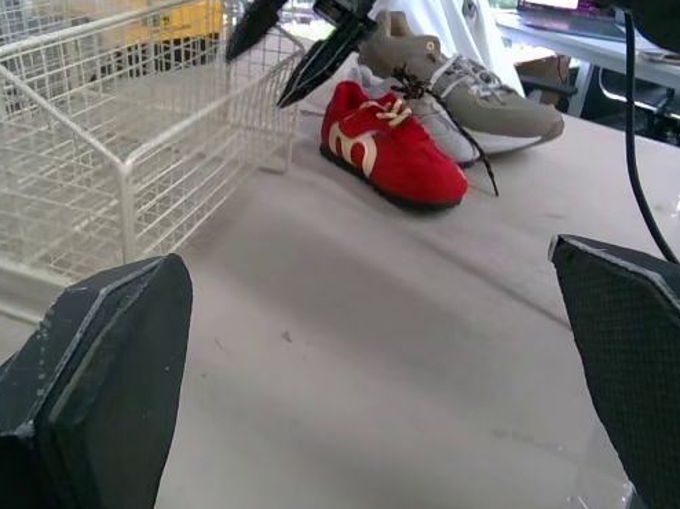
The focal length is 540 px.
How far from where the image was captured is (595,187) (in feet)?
1.666

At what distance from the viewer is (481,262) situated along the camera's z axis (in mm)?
380

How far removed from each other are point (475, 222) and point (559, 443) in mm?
201

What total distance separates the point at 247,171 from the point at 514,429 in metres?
0.273

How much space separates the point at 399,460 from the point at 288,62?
0.935 ft

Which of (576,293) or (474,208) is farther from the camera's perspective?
(474,208)

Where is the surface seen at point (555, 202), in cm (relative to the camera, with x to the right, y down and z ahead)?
(18.3, -4.4, 47.2)

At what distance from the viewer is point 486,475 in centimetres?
23.9

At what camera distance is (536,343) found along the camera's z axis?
31.8 centimetres

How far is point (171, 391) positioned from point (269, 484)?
0.502ft

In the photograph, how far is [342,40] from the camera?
36.5cm

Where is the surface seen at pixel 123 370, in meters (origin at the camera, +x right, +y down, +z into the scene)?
(-0.026, 0.014, 0.066)

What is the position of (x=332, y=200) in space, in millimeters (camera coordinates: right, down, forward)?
(-6, -43, 424)

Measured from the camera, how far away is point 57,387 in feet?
0.190

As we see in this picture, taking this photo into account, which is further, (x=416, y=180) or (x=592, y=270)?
(x=416, y=180)

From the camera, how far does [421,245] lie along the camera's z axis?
38.7 centimetres

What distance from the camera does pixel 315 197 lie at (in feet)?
1.384

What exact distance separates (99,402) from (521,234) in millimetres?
395

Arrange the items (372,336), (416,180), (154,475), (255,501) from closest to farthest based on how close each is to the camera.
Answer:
(154,475)
(255,501)
(372,336)
(416,180)

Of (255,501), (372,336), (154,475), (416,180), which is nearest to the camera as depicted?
(154,475)

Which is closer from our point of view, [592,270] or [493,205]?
[592,270]

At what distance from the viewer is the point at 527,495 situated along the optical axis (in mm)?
234

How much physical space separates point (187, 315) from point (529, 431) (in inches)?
8.47
